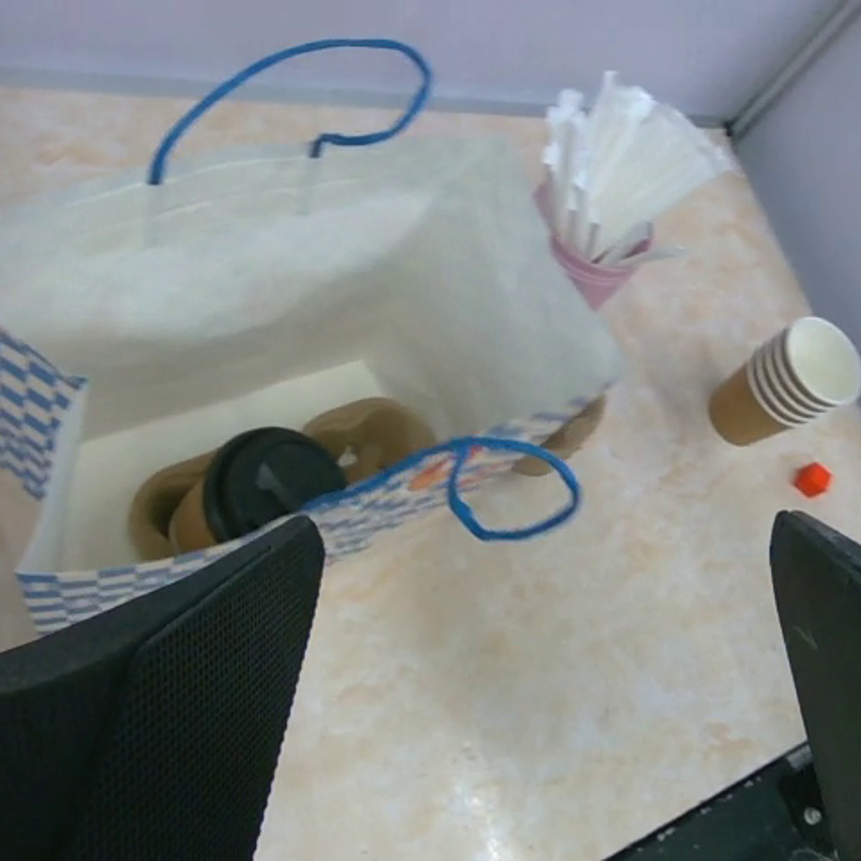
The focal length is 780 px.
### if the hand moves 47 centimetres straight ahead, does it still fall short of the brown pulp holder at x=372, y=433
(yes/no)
No.

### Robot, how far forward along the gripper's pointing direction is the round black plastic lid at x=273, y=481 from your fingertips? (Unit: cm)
About 18.1 centimetres along the axis.

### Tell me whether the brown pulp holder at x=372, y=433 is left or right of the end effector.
That's left.

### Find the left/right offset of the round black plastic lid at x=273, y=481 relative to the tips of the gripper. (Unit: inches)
Probably 6.1 inches to the left.

